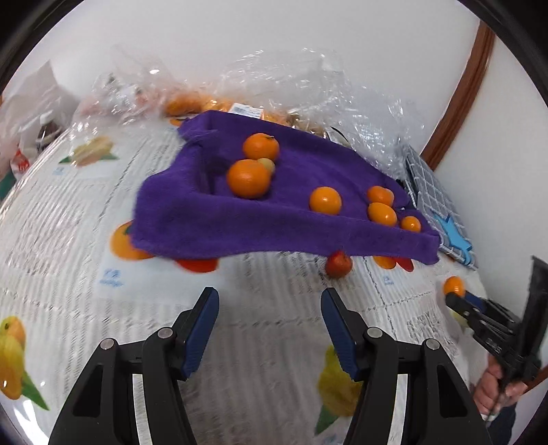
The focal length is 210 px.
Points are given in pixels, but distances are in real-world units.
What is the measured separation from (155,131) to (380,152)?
1.336ft

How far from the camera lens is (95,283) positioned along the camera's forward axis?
0.10 metres

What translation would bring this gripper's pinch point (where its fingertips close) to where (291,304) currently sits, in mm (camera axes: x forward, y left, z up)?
(12, -15, -13)

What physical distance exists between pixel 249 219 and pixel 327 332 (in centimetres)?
9.8

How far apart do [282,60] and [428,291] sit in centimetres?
46.5

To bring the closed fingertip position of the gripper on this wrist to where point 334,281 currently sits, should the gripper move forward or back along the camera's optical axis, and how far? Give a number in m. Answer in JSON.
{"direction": "forward", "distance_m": 0.042}

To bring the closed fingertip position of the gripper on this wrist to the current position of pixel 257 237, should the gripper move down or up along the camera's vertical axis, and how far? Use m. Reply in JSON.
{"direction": "up", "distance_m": 0.035}

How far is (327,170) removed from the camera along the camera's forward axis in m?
0.30

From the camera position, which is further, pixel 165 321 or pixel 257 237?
pixel 257 237

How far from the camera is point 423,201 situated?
0.36 meters

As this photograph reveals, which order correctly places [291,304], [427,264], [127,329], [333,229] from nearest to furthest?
1. [127,329]
2. [291,304]
3. [333,229]
4. [427,264]

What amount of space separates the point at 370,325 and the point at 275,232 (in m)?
0.11

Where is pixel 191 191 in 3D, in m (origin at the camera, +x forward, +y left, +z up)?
(0.128, 0.052, 0.030)

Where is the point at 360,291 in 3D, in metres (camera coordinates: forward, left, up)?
(0.174, -0.081, -0.049)

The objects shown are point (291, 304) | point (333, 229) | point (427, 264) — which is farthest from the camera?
point (427, 264)

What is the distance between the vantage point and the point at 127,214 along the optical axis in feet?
0.46

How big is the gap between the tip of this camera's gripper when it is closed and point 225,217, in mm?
57

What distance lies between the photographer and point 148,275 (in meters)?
0.12

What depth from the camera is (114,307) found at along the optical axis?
9.6 centimetres

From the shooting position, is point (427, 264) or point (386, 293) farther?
point (427, 264)

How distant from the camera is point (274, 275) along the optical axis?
156 mm

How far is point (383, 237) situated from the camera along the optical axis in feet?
0.64

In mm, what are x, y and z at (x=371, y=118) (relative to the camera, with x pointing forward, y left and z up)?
(344, -205, 242)

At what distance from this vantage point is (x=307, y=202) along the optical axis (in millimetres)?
227

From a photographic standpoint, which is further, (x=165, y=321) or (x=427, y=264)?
(x=427, y=264)

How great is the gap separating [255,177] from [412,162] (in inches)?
16.53

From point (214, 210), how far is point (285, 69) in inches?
14.90
